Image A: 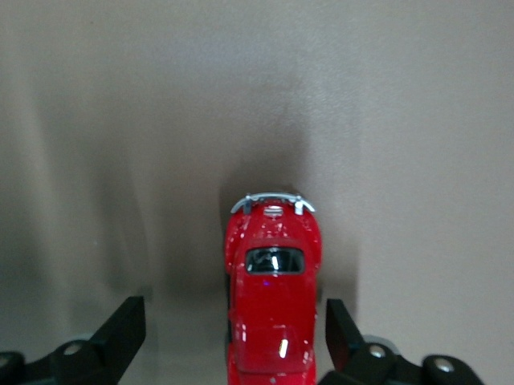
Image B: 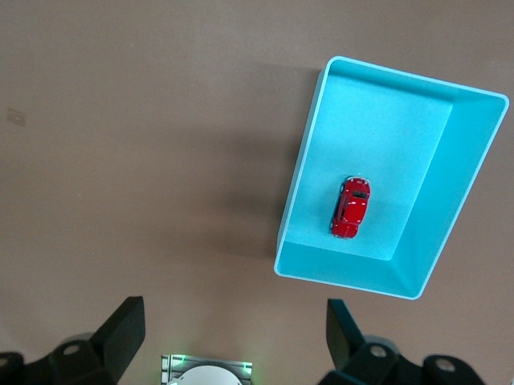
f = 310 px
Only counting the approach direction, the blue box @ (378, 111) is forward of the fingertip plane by 14 inches.
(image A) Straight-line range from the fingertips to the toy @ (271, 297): 2 inches.
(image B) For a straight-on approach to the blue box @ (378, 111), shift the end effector 8 inches to the right and 6 inches up.
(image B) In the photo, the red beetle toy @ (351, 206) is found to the right of the gripper.
